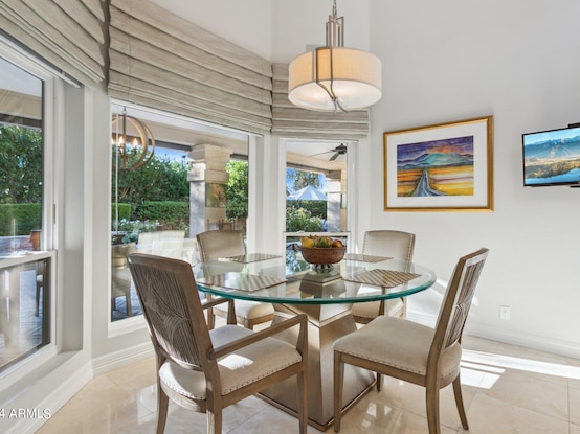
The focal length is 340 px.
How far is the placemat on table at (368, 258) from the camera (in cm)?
255.9
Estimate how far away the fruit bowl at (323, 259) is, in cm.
198.0
